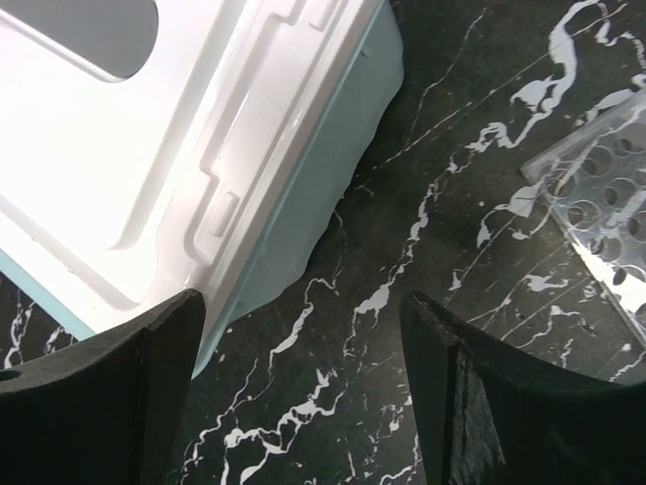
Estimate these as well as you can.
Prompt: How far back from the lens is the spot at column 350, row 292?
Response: ~0.298 meters.

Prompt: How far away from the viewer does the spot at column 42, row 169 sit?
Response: ~0.181 meters.

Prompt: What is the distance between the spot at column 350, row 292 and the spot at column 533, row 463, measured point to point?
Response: ~0.237 meters.

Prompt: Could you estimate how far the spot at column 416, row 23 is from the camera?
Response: ~0.274 meters.

